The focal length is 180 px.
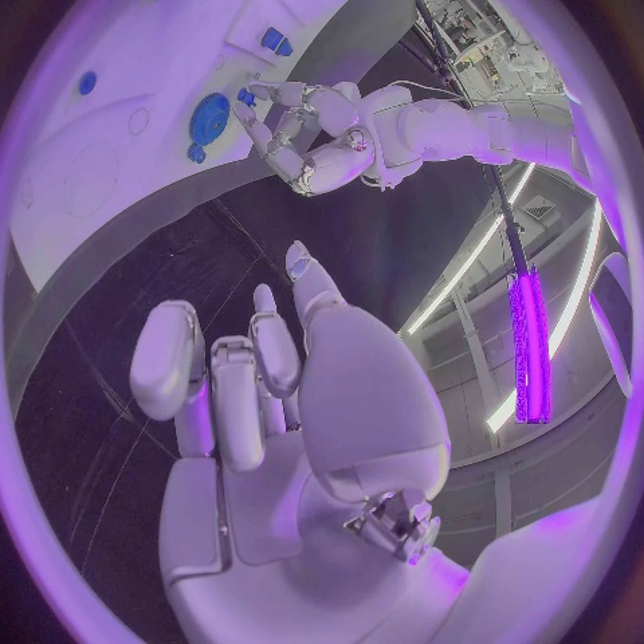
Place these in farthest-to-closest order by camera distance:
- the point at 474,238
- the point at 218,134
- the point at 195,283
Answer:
the point at 474,238 > the point at 195,283 > the point at 218,134

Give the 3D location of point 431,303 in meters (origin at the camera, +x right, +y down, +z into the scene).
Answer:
(1.623, -0.203, 2.253)

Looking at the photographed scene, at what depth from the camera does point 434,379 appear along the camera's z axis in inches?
94.64

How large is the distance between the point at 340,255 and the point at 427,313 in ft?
6.001

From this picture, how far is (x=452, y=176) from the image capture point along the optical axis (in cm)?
86.4

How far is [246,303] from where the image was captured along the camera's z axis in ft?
2.852

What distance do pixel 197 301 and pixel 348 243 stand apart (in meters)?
0.879

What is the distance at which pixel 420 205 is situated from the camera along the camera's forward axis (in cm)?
97.2

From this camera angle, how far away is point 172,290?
663mm

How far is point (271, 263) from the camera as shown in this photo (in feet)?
3.399

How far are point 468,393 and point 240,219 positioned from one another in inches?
124.27

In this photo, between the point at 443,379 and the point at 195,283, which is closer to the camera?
the point at 195,283

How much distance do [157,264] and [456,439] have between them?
344.2 centimetres

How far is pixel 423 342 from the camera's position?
2.636 metres

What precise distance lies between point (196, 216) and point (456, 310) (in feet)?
10.506

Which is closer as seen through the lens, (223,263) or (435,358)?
(223,263)

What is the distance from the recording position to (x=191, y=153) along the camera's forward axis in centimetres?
17.9

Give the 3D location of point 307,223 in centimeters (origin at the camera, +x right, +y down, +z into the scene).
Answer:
(-4.6, -46.2, 100.5)

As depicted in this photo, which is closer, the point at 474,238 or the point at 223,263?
the point at 223,263

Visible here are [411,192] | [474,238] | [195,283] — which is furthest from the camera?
[474,238]

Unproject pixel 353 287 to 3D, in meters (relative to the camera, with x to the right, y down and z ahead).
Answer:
(0.262, -0.190, 1.243)

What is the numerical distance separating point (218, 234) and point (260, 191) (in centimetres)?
30.0

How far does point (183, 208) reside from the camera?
26.6 cm
